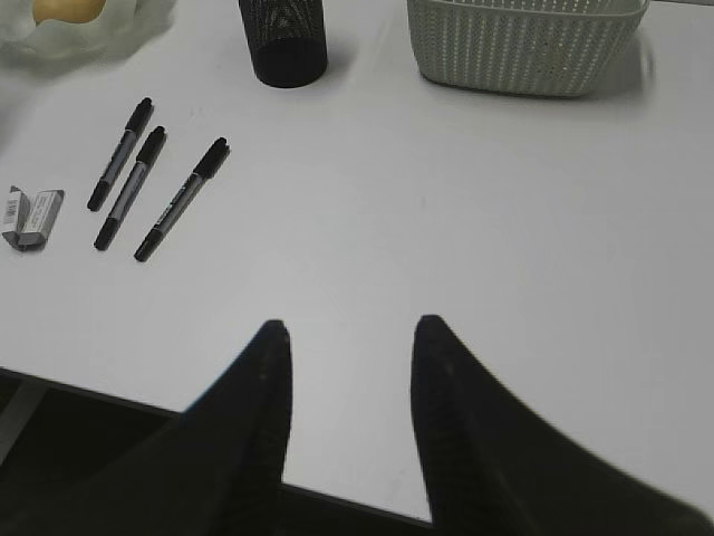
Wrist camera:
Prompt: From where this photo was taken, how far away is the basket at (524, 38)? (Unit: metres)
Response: Depth: 0.443 metres.

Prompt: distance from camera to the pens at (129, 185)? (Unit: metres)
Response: Somewhere near 0.450 metres.

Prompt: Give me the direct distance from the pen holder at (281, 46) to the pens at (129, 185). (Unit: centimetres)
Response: roughly 18.1 centimetres

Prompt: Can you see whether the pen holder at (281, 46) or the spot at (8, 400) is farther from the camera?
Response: Probably the spot at (8, 400).

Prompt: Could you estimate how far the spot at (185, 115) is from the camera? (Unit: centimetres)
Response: Depth: 51.0 centimetres.

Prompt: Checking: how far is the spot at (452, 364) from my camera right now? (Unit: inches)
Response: Approximately 3.8 inches.

